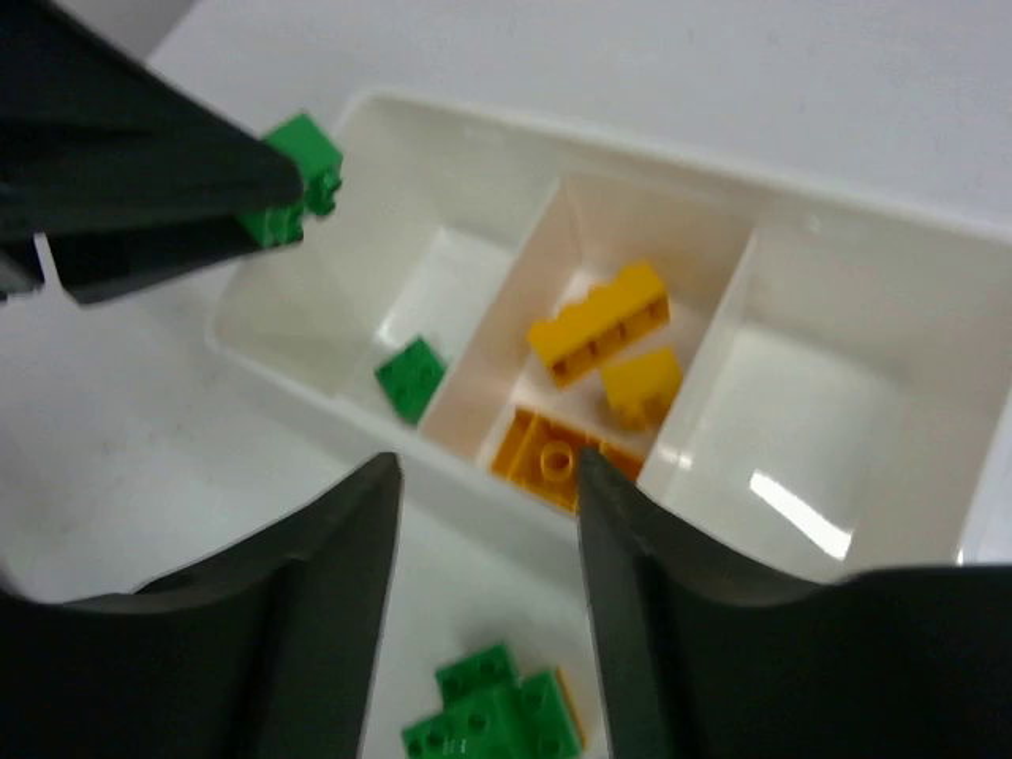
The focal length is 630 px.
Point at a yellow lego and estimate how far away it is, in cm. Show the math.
Position in the image: (592, 328)
Edges: (541, 359), (663, 283)
Size in pixels = sqrt((663 - 541)^2 + (359 - 283)^2) = 144 px
True size ≈ 6.2 cm
Distance = focal length * true size / size in pixels = 630 * 6.2 / 144 = 27.1 cm
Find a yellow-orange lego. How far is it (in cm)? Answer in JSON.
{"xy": [539, 449], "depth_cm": 25.6}
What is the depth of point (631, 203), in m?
0.260
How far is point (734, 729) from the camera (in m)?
0.054
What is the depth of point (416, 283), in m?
0.354
